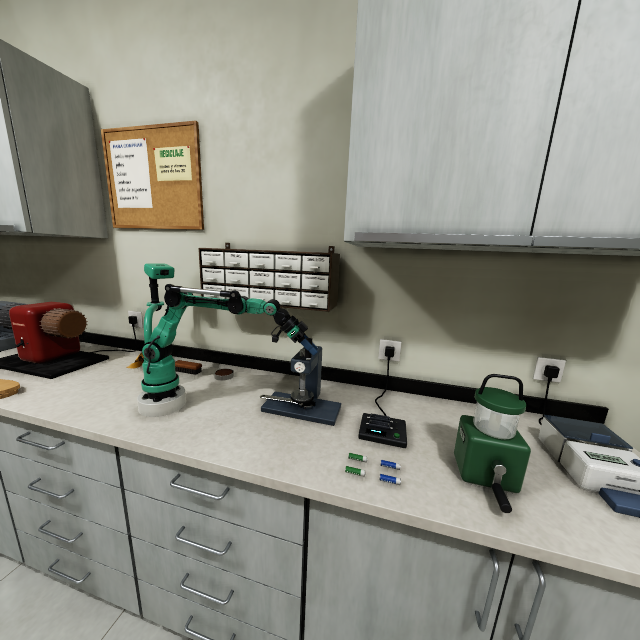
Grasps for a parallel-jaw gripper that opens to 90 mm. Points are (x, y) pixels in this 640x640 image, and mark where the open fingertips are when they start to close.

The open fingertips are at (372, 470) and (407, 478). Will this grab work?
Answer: No

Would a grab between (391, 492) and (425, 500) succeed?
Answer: No

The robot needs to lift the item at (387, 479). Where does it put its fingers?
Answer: [[372, 477], [408, 485]]

